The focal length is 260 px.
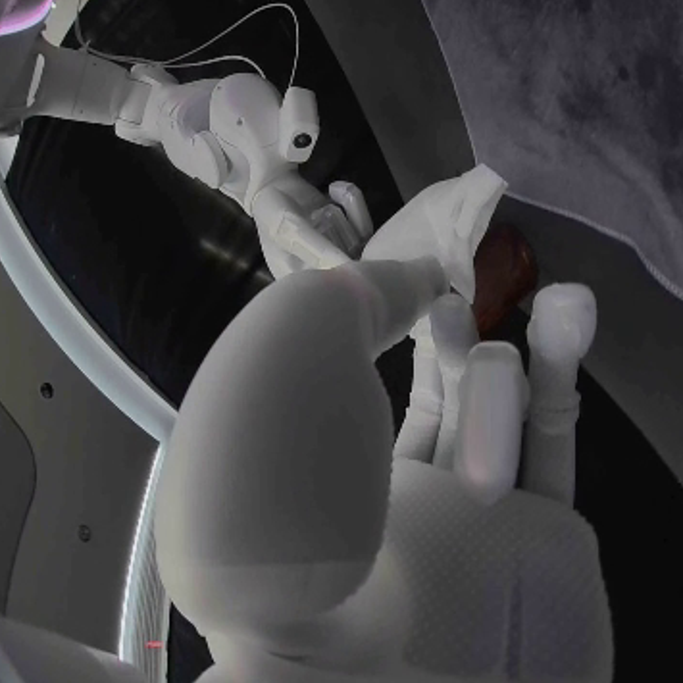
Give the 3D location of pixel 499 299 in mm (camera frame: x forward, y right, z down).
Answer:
(249, 170, -37)

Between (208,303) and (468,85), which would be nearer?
(468,85)

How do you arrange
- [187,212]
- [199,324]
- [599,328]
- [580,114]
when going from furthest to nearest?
[199,324] > [187,212] > [599,328] > [580,114]

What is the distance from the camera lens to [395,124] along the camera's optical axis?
16.36 inches

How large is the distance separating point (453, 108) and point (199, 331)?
1.295 meters

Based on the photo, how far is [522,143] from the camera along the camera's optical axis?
170mm

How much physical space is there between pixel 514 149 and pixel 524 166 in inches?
0.63

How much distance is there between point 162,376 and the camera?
1292mm

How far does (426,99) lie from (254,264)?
3.221 ft

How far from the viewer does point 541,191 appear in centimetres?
17.8

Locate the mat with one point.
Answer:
(622, 89)

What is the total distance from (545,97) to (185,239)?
4.076 feet

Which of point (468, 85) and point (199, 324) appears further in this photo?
point (199, 324)

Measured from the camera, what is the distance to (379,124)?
48.3 centimetres

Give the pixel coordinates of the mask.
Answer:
[458, 222]

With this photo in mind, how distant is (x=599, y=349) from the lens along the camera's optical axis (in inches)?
7.34

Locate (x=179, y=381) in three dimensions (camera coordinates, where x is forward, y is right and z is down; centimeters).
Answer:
(132.6, -91.5, 18.0)

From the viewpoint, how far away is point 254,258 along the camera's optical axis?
1.109 metres

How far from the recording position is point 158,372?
1.278 m
